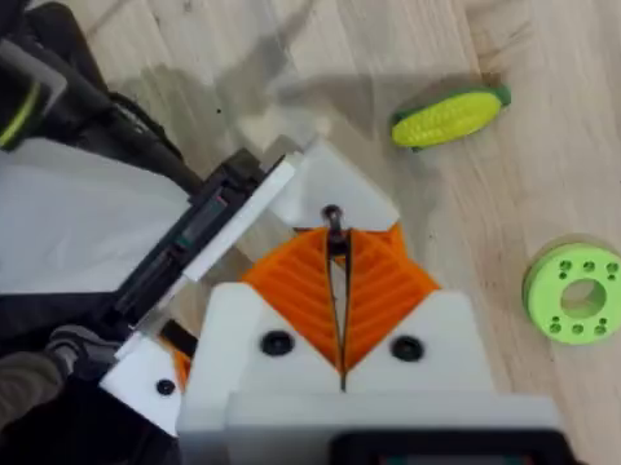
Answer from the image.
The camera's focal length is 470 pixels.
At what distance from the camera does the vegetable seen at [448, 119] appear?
351 mm from the camera.

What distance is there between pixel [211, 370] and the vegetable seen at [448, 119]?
I'd say 285 mm.

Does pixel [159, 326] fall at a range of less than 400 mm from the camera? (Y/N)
Y

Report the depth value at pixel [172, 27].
About 377 mm.

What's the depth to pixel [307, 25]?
369 mm from the camera.

